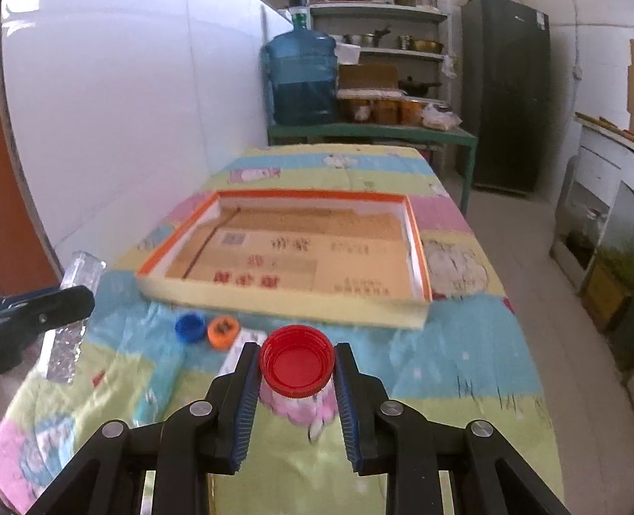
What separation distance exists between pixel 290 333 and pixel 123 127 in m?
0.434

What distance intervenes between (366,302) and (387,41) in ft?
7.684

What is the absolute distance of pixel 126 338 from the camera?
244mm

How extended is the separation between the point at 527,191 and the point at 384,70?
160.5cm

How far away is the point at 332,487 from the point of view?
0.475ft

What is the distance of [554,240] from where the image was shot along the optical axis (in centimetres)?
120.3

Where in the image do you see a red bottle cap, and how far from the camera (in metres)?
(296, 361), 0.116 metres

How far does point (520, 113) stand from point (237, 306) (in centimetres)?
224.1

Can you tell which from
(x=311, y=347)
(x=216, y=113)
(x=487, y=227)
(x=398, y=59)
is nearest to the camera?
(x=311, y=347)

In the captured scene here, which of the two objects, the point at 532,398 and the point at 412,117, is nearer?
the point at 532,398

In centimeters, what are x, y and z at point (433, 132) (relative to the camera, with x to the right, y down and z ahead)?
(43.5, -46.5, 98.6)

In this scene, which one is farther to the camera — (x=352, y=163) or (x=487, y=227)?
(x=487, y=227)

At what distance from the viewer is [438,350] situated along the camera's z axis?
0.232 meters

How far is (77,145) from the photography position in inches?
10.68

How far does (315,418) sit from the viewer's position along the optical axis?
0.188 m

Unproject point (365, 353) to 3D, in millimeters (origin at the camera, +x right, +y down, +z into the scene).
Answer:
(41, 78, 234)

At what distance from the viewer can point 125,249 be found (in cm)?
38.5

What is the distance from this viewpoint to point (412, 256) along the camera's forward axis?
33.6 centimetres
